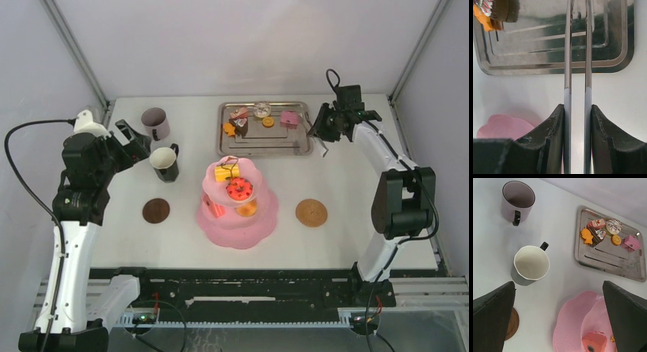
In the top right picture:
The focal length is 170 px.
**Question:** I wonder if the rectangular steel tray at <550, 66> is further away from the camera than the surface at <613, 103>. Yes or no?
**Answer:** Yes

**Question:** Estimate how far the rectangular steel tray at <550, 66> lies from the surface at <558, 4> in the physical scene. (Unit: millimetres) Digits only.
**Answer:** 110

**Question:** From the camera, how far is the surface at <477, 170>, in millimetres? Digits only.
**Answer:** 33

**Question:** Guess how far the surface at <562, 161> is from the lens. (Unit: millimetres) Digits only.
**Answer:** 109

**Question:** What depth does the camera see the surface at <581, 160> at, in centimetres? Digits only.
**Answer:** 32.8

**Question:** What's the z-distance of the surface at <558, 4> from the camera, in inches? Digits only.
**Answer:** 11.3

